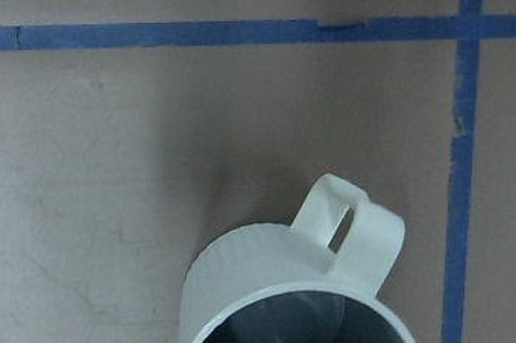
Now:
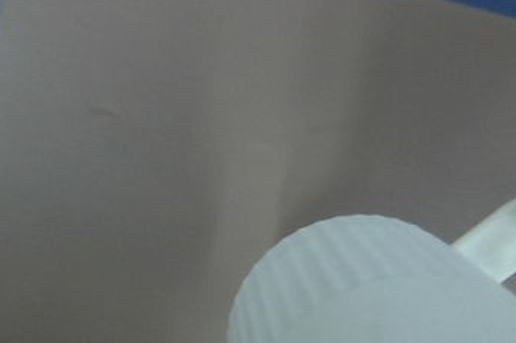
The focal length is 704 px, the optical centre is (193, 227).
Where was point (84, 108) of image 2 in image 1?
out of view
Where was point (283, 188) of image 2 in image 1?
out of view
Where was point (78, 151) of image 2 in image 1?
out of view
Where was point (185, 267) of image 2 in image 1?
out of view
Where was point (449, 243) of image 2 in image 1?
out of view
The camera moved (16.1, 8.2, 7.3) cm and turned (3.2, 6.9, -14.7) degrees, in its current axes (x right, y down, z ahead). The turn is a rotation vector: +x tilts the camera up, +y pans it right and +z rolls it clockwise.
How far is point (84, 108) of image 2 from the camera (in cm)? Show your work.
In image 1: out of view, so can't triangulate
Estimated depth ≈ 25.9 cm
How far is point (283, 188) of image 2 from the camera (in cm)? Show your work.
In image 1: out of view, so can't triangulate
Estimated depth ≈ 27.2 cm
